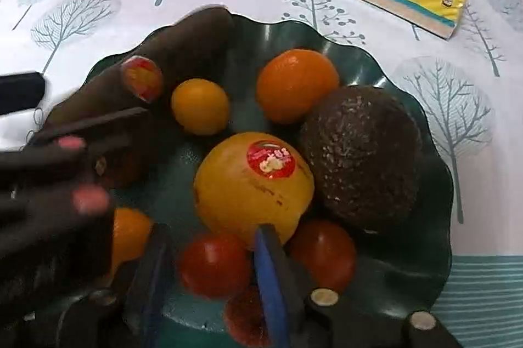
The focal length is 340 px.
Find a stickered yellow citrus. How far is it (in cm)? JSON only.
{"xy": [252, 188], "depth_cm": 12.5}
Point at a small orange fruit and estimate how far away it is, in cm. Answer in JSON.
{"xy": [200, 107], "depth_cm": 17.9}
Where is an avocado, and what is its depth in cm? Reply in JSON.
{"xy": [365, 153], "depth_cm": 12.8}
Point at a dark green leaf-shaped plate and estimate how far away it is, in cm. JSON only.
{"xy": [424, 279], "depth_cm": 12.6}
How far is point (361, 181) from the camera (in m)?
0.128
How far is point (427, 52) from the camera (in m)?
0.213
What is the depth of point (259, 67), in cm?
21.0
